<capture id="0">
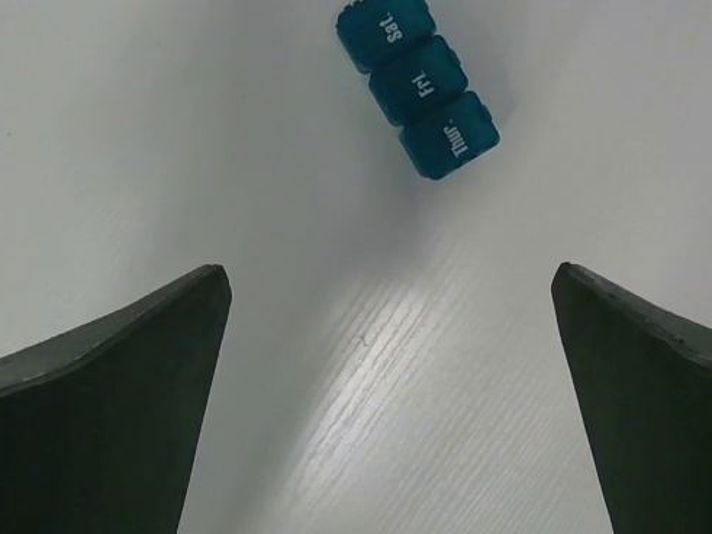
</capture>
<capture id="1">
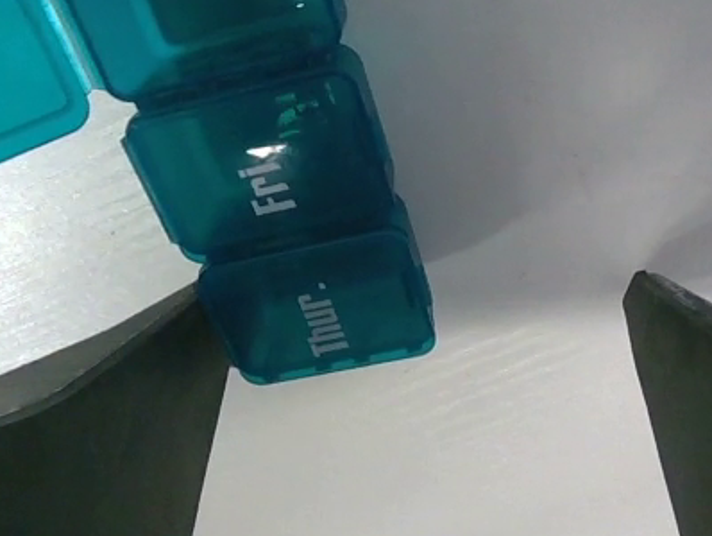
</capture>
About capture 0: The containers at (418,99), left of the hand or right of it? right
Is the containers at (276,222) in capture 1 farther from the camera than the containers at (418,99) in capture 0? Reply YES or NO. NO
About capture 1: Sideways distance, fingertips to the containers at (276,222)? 1.0 inches left
